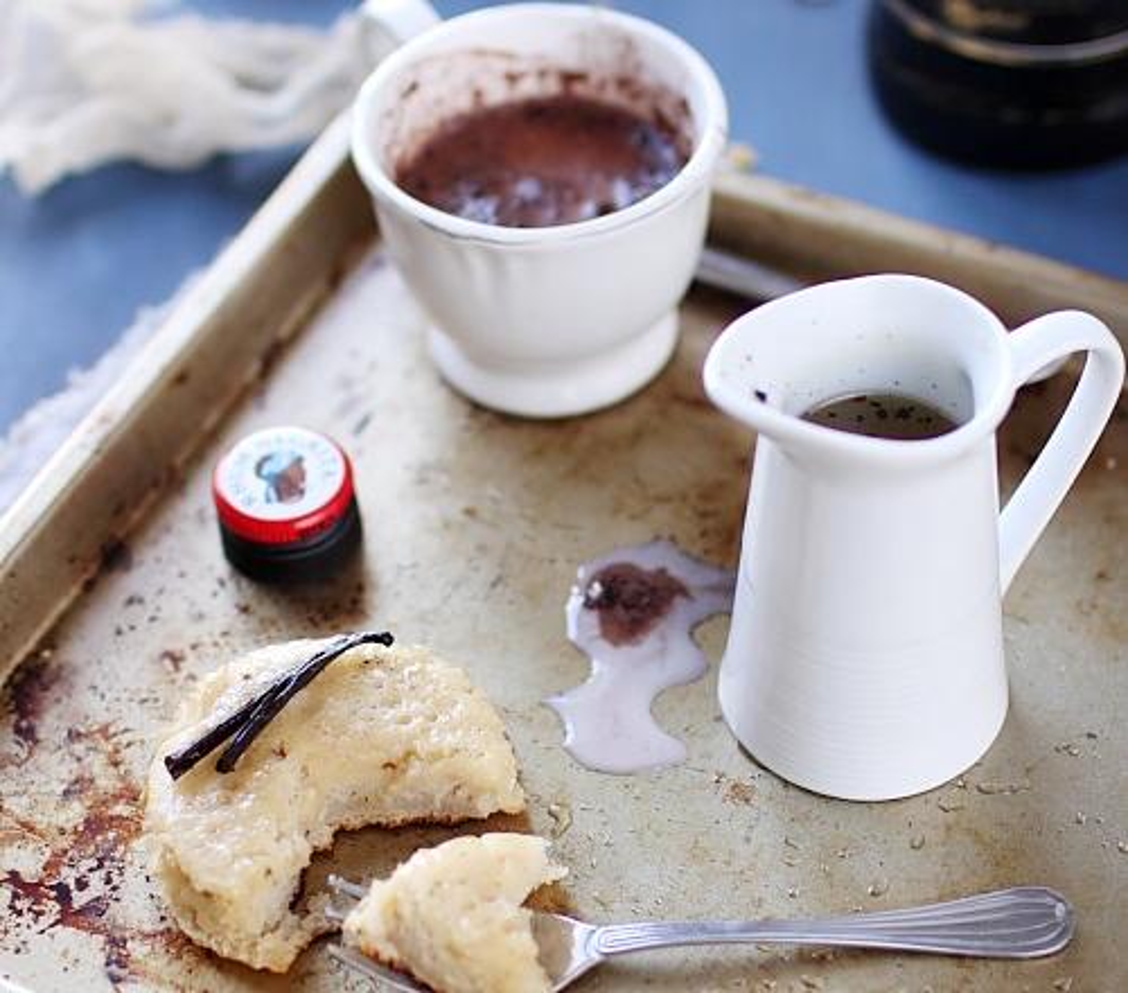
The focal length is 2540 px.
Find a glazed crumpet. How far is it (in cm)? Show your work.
Pixel: (314, 786)
Endpoints: (161, 881), (472, 687)
Apparent size = √((472 - 161)² + (881 - 687)²) = 367 px
Real size ≈ 9.4 cm
Distance from the camera = focal length × real size / apparent size = 2540 × 9.4 / 367 = 65.1 cm
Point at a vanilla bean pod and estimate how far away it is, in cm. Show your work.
Pixel: (265, 707)
Endpoints: (170, 775), (386, 633)
Apparent size = √((386 - 170)² + (775 - 633)²) = 258 px
Real size ≈ 6.5 cm
Distance from the camera = focal length × real size / apparent size = 2540 × 6.5 / 258 = 64.0 cm
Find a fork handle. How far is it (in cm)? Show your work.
Pixel: (883, 928)
Endpoints: (594, 937), (1072, 924)
Apparent size = √((1072 - 594)² + (937 - 924)²) = 478 px
Real size ≈ 11.8 cm
Distance from the camera = focal length × real size / apparent size = 2540 × 11.8 / 478 = 62.7 cm
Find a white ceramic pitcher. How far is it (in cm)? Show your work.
Pixel: (885, 529)
Endpoints: (835, 795), (930, 280)
Apparent size = √((930 - 835)² + (795 - 280)²) = 524 px
Real size ≈ 12.9 cm
Distance from the camera = focal length × real size / apparent size = 2540 × 12.9 / 524 = 62.5 cm
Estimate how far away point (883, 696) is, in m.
0.635
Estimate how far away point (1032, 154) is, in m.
0.856
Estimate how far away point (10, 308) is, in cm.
84.9
